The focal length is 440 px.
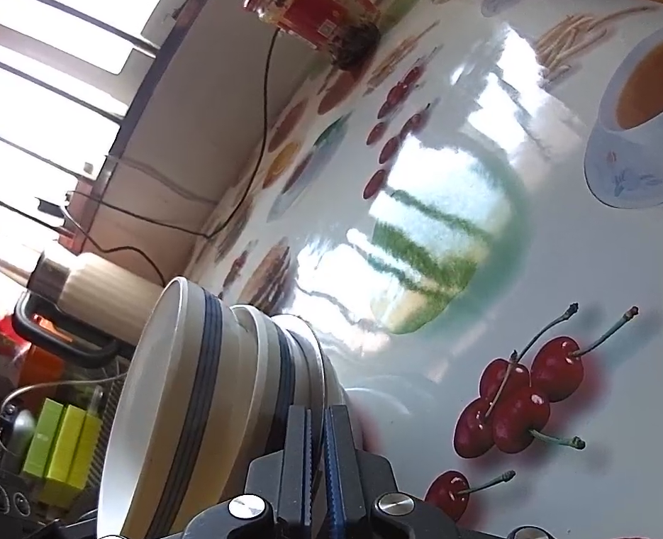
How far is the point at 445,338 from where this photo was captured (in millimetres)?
155

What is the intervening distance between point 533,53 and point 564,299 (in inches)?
5.22

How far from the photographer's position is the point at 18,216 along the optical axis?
0.739m

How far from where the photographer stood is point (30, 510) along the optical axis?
0.210 m

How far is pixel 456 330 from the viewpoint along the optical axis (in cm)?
15.2

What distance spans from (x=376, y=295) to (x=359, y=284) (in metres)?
0.019

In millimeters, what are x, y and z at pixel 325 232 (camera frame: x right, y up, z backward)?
(-4, 25, -293)

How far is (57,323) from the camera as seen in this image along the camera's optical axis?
0.562 meters

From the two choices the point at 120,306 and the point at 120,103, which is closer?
the point at 120,306

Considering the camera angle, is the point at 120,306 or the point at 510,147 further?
the point at 120,306

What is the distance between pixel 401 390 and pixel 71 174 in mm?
787

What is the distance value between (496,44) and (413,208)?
11.1 centimetres

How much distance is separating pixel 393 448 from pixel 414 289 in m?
0.068

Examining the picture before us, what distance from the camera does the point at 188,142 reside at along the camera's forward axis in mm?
696

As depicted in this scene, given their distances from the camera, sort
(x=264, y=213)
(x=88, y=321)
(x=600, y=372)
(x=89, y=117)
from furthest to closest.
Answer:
(x=89, y=117), (x=88, y=321), (x=264, y=213), (x=600, y=372)

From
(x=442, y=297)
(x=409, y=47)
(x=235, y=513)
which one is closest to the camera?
(x=235, y=513)

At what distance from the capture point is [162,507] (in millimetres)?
101

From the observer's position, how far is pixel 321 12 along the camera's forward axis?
1.280ft

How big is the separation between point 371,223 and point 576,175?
127 millimetres

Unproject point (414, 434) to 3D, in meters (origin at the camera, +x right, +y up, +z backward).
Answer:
(0.030, -0.058, -0.144)

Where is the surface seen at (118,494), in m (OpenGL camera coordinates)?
(-0.093, -0.097, -0.156)

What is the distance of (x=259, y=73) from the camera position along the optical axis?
63.9 cm

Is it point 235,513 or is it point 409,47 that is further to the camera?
point 409,47
